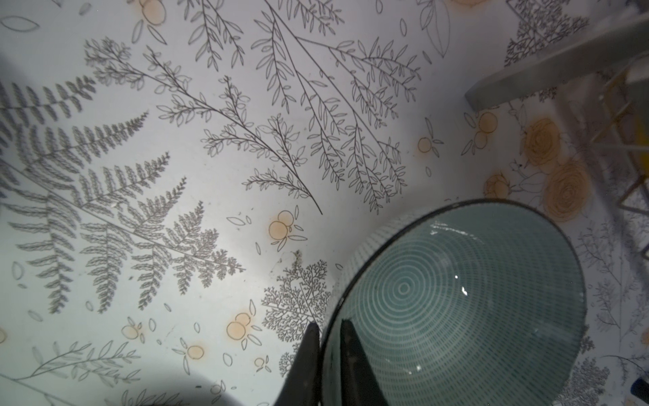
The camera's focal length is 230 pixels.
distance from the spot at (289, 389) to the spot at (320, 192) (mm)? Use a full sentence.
The spot at (320, 192) lies at a distance from the spot at (289, 389) of about 82 millimeters.

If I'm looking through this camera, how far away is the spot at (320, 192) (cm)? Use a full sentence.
The spot at (320, 192) lies at roughly 12.4 centimeters from the camera.

